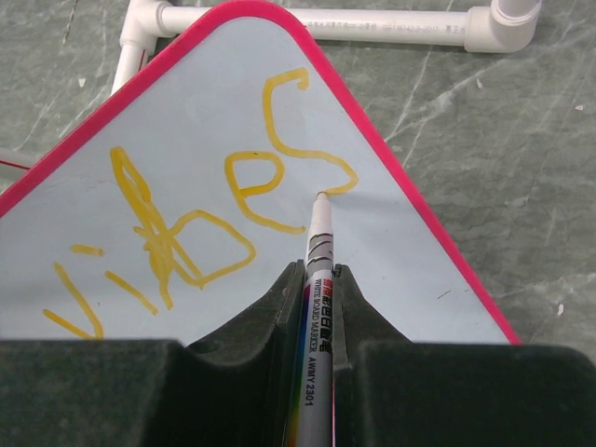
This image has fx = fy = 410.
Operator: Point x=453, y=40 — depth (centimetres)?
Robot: 31.3
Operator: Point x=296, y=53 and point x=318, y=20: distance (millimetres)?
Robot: 235
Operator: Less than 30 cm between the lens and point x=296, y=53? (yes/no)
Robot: yes
